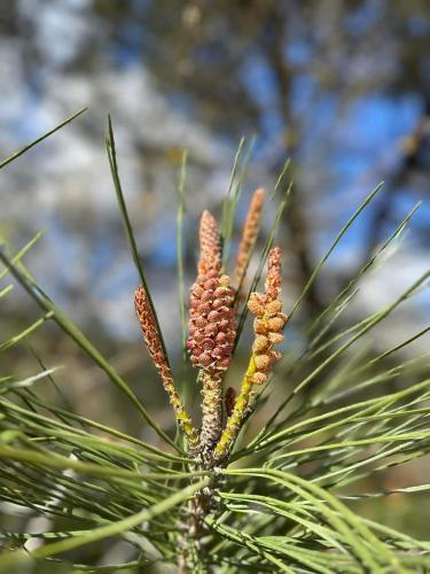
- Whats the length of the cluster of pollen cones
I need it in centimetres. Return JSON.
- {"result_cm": 7.6}
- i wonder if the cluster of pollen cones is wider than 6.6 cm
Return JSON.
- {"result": false}
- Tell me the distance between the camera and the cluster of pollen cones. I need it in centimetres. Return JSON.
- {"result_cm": 25.2}
